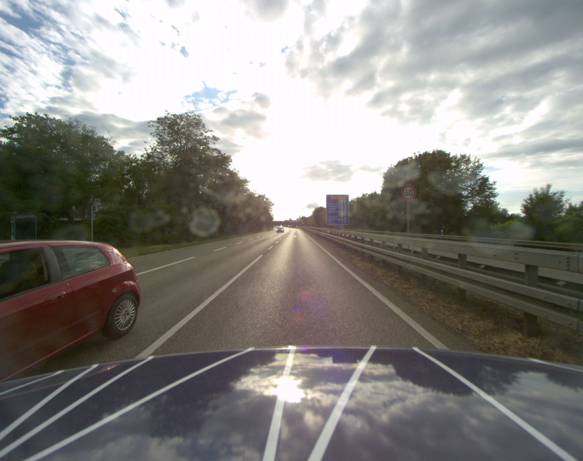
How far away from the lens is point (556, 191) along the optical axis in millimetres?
27888

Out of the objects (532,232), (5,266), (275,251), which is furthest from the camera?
(532,232)

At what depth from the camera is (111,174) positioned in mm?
34214

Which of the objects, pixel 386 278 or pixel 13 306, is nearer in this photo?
pixel 13 306

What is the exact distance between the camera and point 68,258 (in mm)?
2977

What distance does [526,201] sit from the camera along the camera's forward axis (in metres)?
28.6

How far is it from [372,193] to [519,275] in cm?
5340

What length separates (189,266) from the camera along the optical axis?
10.4m

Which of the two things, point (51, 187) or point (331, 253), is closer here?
point (331, 253)

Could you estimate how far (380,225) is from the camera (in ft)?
164

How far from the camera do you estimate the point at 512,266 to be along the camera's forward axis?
308 cm

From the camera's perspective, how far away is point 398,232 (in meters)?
35.2

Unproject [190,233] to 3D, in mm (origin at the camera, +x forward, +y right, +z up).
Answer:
(29581, -12486, -345)

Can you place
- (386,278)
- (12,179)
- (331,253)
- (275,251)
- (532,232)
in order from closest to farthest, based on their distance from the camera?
(386,278)
(331,253)
(275,251)
(12,179)
(532,232)

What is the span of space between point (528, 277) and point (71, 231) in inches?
1629

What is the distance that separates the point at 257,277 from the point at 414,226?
3271 cm

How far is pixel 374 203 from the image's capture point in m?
51.7

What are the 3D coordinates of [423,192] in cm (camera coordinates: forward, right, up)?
(2793, 1567, 456)

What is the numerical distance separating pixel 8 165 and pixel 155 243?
55.5 ft

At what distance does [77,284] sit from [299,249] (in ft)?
44.9

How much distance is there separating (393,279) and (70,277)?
22.0 feet

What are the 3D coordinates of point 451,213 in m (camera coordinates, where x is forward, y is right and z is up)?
(27.62, 18.83, 1.95)
